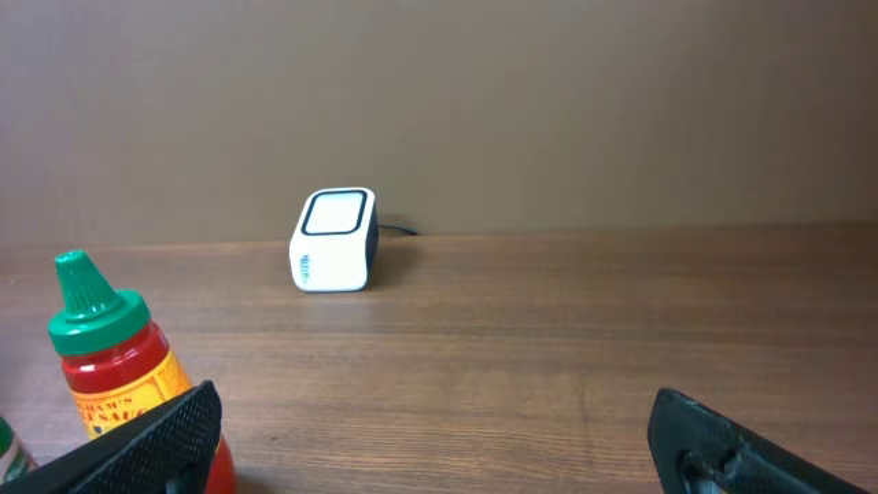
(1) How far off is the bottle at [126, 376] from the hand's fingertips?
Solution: Approximately 190 mm.
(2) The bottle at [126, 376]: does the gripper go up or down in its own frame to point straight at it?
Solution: Down.
